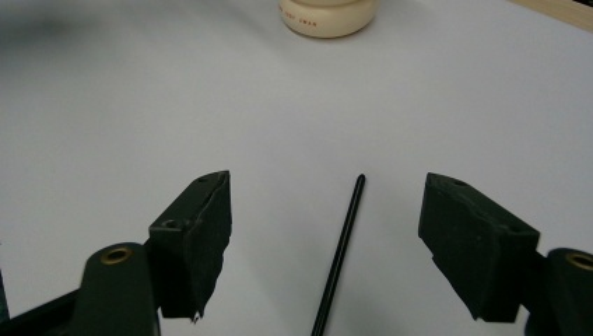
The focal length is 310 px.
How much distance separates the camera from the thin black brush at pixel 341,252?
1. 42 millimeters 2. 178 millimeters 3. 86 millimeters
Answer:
2.
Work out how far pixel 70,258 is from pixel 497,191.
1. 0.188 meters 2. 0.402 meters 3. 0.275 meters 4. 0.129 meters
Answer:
3.
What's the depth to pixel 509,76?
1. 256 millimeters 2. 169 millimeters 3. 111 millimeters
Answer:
1.
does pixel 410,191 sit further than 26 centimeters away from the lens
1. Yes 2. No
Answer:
2.
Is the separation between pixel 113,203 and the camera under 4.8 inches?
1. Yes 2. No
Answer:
2.
